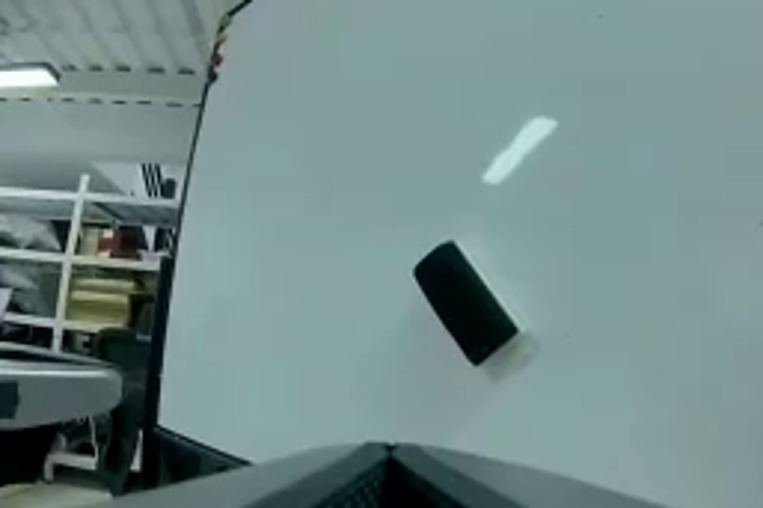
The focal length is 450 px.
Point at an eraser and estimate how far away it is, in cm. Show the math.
Location: (467, 301)
Edges: (428, 256), (501, 353)
Apparent span = sqrt((501 - 428)**2 + (353 - 256)**2) = 121 px
Real span ~ 11.2 cm
Depth = focal length * real span / apparent span = 450 * 11.2 / 121 = 41.7 cm
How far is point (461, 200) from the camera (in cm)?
45.7
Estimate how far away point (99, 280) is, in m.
2.378
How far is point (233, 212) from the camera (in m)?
0.709
